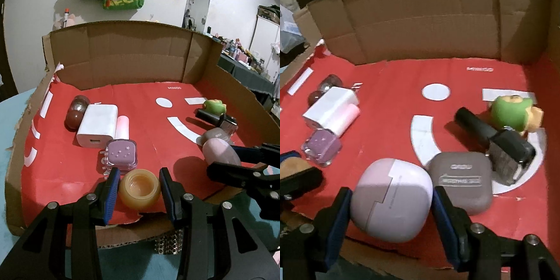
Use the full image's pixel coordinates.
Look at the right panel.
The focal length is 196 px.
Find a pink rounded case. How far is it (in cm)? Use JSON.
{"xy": [391, 204], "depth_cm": 10.0}
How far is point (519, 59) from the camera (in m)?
0.21
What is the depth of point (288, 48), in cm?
97.5
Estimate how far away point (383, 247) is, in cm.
12.3
